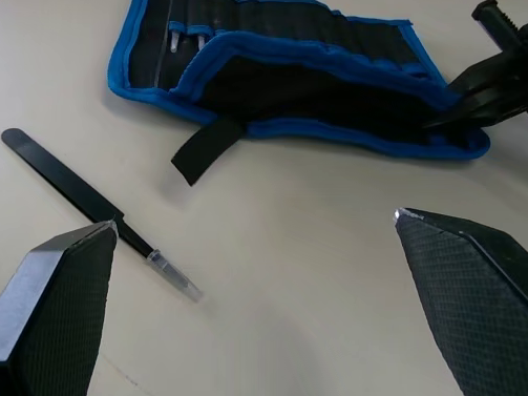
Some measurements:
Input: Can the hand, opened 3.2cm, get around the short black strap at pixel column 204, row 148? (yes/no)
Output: Yes
